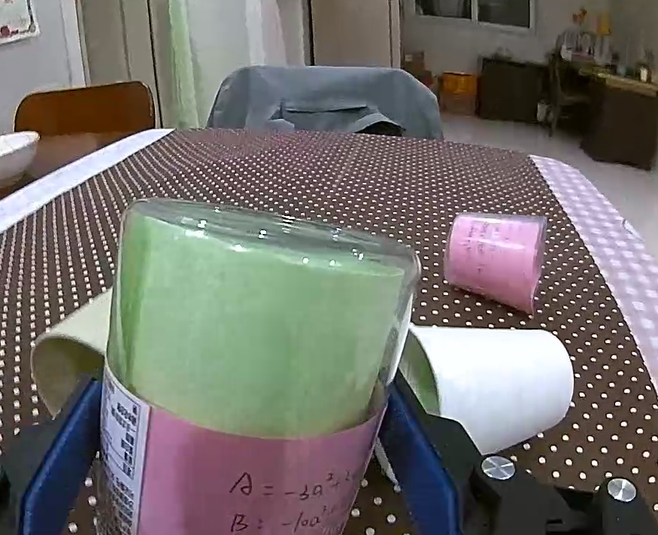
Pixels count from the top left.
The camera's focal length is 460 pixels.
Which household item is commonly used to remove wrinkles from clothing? A clothes iron.
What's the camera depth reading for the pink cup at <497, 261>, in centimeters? 29.9
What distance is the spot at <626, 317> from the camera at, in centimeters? 30.9
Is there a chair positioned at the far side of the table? Yes, a chair stands at the far side of the table.
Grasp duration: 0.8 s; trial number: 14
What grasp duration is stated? 0.8 s
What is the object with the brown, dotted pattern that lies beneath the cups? It is a tablecloth or table covering.
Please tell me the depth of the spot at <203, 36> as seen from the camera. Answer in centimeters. 214.1
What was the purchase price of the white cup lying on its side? The photo cannot show that.
